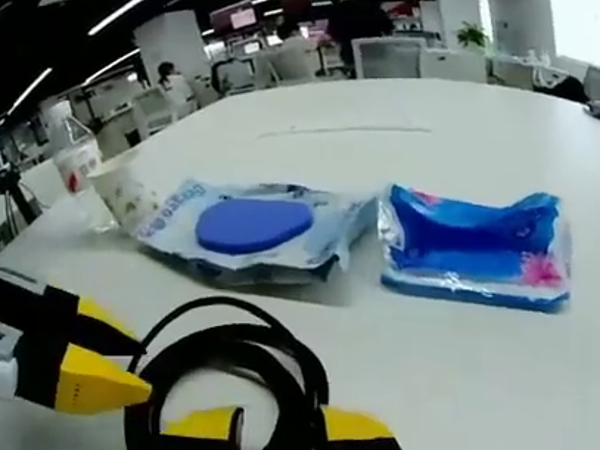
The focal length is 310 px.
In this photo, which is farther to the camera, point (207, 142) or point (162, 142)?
point (162, 142)

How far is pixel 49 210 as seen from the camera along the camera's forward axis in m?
0.522

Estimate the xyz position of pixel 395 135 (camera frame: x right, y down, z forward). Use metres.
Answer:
(0.139, -0.133, 0.424)

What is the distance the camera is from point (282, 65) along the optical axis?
2423 millimetres

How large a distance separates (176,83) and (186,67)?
278.8 centimetres

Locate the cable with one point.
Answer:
(300, 393)

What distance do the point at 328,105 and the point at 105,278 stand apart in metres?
0.557

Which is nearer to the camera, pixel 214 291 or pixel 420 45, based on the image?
pixel 214 291

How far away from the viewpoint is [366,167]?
0.341m

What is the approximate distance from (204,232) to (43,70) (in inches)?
228.75

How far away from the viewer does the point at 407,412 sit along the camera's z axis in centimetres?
11.7

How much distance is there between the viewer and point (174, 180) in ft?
1.407

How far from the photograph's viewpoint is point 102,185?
0.270 metres

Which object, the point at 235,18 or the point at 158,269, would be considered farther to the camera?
the point at 235,18

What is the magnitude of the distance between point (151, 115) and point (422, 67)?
272.2 cm

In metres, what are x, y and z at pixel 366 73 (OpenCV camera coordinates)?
(0.425, -0.965, 1.766)

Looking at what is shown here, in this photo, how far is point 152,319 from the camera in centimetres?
19.5

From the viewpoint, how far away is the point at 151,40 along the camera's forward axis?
4550 millimetres
